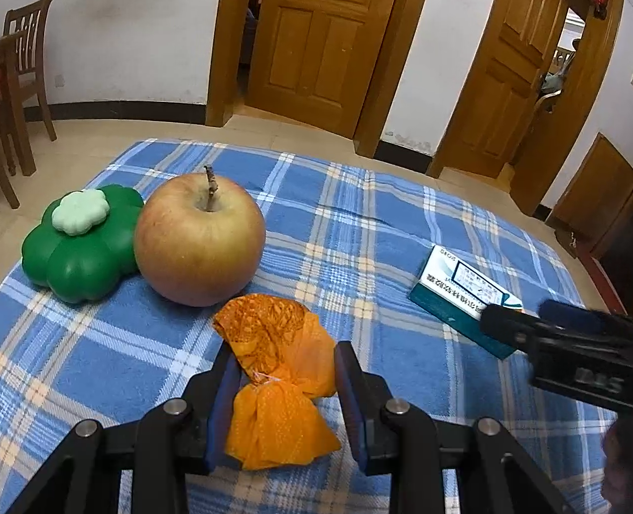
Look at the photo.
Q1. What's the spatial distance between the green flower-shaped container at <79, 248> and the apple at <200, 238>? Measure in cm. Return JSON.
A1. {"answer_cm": 7.9}

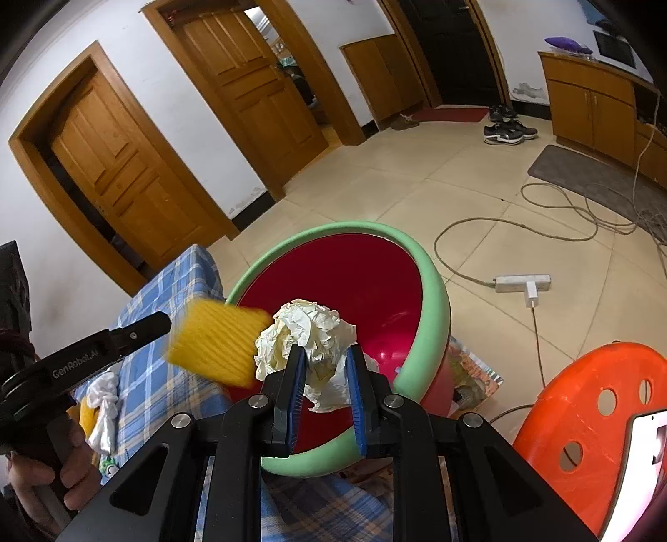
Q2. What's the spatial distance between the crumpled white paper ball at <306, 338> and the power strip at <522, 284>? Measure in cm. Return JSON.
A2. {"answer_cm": 74.5}

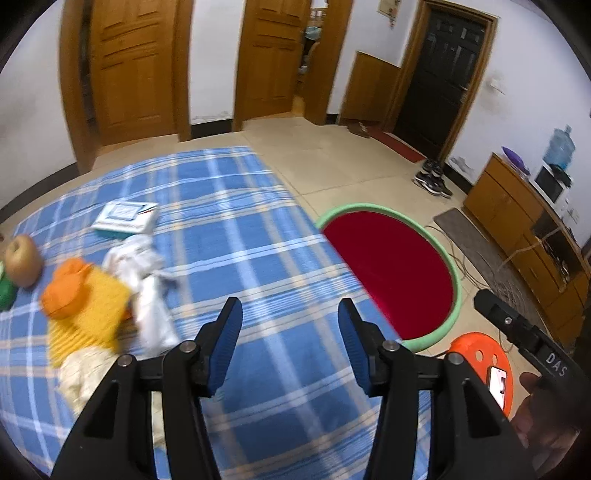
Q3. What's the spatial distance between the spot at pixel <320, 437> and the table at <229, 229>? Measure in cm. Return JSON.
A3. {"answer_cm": 23.7}

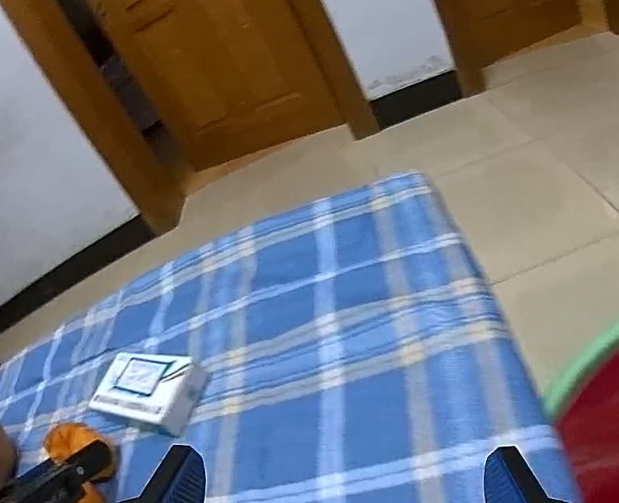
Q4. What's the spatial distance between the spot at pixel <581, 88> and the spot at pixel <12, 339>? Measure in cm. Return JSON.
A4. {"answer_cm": 264.5}

